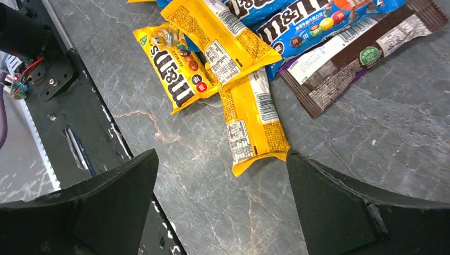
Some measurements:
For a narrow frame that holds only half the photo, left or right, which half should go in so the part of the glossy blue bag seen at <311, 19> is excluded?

left

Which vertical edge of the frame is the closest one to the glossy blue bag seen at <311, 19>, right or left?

right

